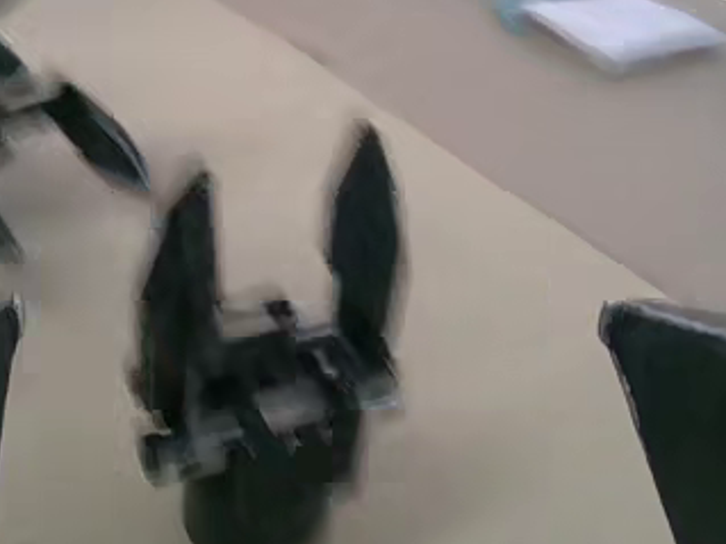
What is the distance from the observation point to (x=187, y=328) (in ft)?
0.767

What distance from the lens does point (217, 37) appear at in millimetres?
559

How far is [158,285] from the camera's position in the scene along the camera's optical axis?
0.229m

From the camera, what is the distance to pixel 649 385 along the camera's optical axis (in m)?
0.099

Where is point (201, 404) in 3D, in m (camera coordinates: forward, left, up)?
(0.241, 0.044, -0.035)

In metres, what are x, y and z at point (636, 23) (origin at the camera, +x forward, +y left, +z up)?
(0.623, -0.184, 0.169)

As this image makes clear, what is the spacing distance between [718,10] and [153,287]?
58.6 cm

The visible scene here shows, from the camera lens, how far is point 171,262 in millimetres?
225

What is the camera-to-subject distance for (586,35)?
0.596 metres

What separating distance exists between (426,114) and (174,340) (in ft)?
0.986

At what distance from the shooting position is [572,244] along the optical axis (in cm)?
41.7

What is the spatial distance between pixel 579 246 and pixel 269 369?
214mm

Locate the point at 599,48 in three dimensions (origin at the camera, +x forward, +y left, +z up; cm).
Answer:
(58.4, -15.0, 14.3)

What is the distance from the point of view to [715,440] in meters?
0.088

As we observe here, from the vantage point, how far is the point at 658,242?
42.6cm
